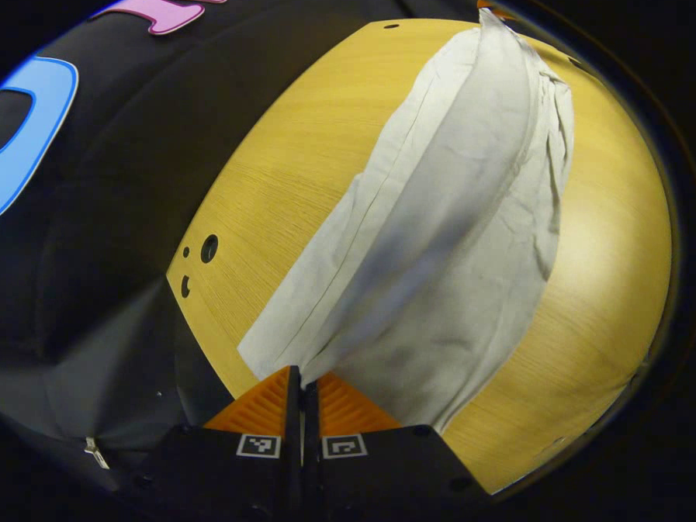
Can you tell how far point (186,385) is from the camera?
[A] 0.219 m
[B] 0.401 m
[B]
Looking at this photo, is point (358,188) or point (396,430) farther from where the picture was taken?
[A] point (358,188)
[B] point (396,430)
[A]
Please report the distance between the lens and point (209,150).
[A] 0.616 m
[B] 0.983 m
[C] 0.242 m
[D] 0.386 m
[D]
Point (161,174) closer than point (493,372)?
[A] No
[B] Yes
[A]
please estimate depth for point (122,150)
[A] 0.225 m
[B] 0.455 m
[A]
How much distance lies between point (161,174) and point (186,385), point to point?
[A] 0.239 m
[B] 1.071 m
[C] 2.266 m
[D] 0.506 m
[D]
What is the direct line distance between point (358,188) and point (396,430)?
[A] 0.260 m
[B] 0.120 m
[A]
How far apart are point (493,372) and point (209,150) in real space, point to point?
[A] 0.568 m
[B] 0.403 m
[A]
